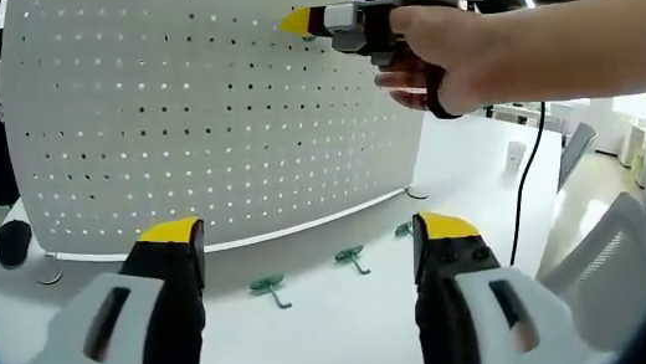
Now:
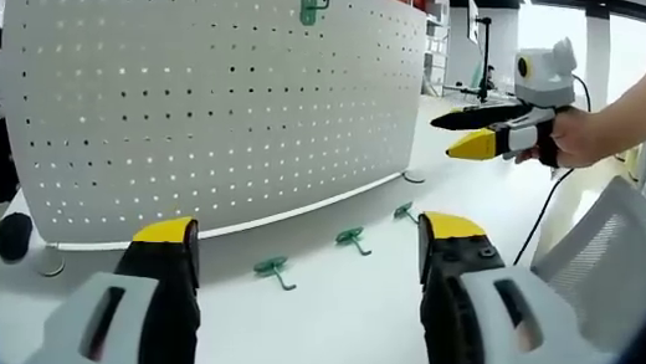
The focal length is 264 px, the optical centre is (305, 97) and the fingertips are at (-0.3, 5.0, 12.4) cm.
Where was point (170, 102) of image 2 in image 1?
[171, 118]
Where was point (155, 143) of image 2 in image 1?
[156, 159]
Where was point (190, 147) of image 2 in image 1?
[190, 163]
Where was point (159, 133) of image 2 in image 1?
[160, 149]
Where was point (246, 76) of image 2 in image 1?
[248, 92]
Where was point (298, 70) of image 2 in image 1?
[300, 86]
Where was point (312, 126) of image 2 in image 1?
[313, 143]
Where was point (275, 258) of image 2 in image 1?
[272, 277]
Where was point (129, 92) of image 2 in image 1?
[130, 108]
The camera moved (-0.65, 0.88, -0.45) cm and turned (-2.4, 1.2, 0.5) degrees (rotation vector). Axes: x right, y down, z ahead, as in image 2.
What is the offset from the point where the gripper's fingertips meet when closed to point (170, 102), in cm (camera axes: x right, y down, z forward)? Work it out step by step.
In image 1: (171, 118)
Lens distortion: too large to triangulate
Depth ≈ 26.6 cm
Right of the camera ≈ -15.0 cm
Down from the camera ≈ 0.6 cm
From the fingertips = (right, down, depth) − fingertips = (-15.0, 0.6, 26.6) − (-0.3, 5.0, 12.4) = (-14.7, -4.4, 14.2) cm
If I closed now, would that point be between the fingertips? no
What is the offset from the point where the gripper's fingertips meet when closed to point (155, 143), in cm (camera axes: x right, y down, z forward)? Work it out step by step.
In image 1: (156, 159)
Lens distortion: too large to triangulate
Depth ≈ 26.2 cm
Right of the camera ≈ -17.1 cm
Down from the camera ≈ 5.3 cm
From the fingertips = (right, down, depth) − fingertips = (-17.1, 5.3, 26.2) − (-0.3, 5.0, 12.4) = (-16.8, 0.3, 13.8) cm
If I closed now, would that point be between the fingertips? no
